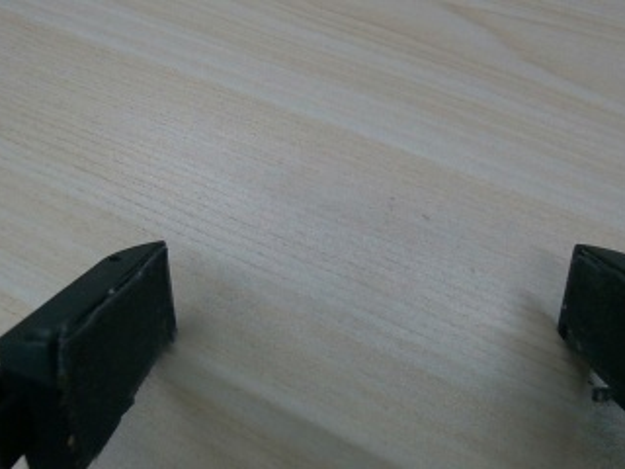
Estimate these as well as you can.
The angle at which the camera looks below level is 64 degrees.
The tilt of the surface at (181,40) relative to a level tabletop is 0 degrees.
